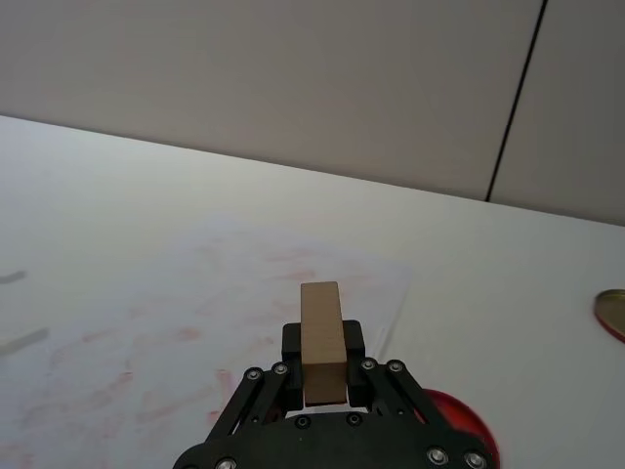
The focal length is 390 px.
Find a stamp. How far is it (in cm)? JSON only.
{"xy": [322, 331], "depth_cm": 16.1}
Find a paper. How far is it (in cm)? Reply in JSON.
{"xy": [176, 322], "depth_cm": 27.7}
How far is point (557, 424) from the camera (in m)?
0.216
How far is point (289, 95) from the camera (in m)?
0.461
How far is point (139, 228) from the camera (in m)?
0.377
